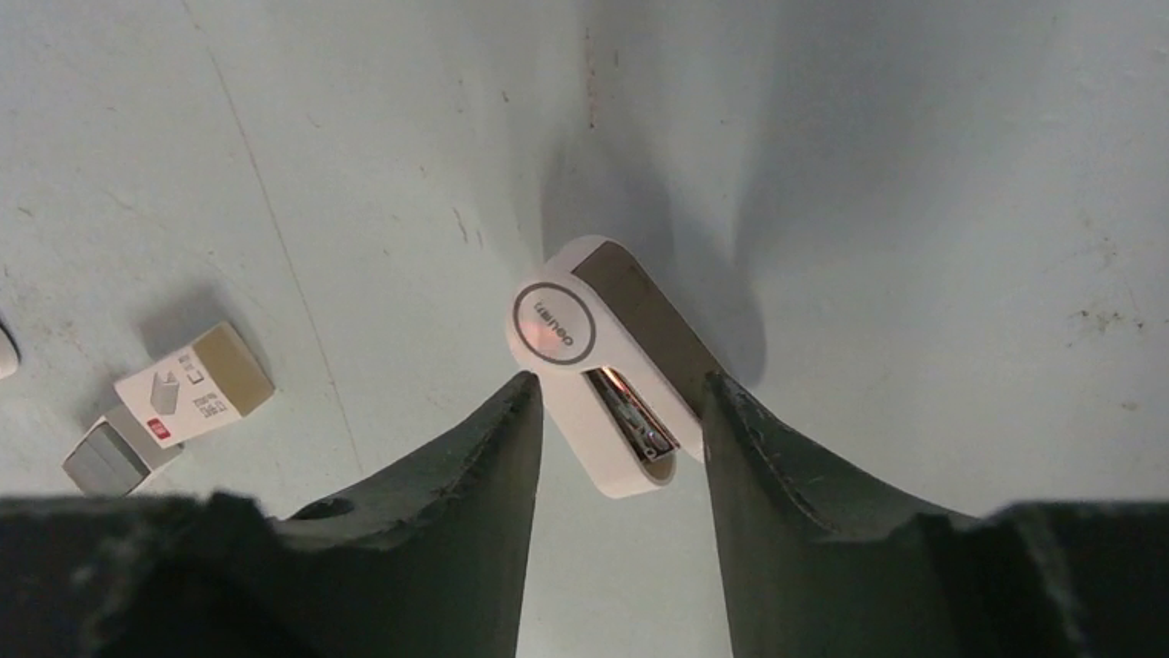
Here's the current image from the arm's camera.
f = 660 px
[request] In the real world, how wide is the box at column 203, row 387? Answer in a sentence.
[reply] The physical width of the box at column 203, row 387 comes out to 0.029 meters.
